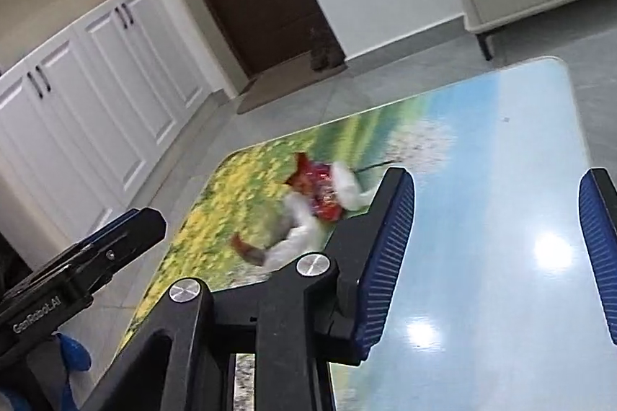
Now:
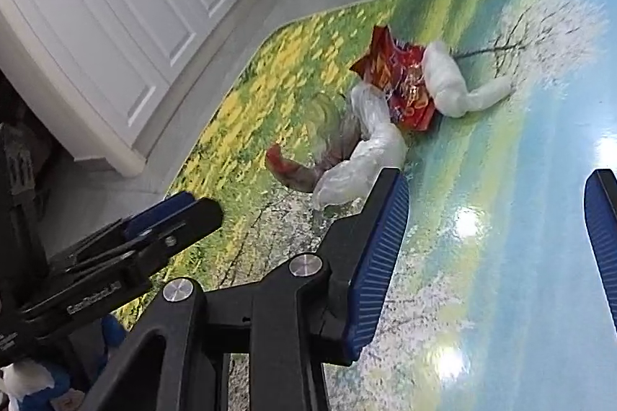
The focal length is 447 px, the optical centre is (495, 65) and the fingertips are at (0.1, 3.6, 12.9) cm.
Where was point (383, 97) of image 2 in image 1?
[307, 200]
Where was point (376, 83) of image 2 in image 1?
[301, 191]
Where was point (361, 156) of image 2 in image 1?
[294, 236]
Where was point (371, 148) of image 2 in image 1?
[300, 231]
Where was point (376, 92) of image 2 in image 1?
[301, 197]
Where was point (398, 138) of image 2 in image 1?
[317, 226]
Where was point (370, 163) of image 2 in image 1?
[299, 242]
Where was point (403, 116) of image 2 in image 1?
[320, 212]
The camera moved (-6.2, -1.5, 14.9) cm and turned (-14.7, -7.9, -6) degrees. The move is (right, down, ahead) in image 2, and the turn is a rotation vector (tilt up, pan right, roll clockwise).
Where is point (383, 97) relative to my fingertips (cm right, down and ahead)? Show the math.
Match in image 1: (307, 200)
Lens distortion: too large to triangulate
Estimated depth ≈ 31.4 cm
Right of the camera ≈ -8.1 cm
Down from the camera ≈ 2.3 cm
From the fingertips = (right, down, depth) - fingertips = (-8.1, 2.3, 31.4) - (0.1, 3.6, 12.9) = (-8.2, -1.3, 18.5) cm
Between the fingers? no
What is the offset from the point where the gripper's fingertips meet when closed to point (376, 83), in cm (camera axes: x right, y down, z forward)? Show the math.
Match in image 1: (301, 191)
Lens distortion: too large to triangulate
Estimated depth ≈ 32.6 cm
Right of the camera ≈ -8.9 cm
Down from the camera ≈ 1.3 cm
From the fingertips = (right, down, depth) - fingertips = (-8.9, 1.3, 32.6) - (0.1, 3.6, 12.9) = (-9.0, -2.3, 19.7) cm
Between the fingers? no
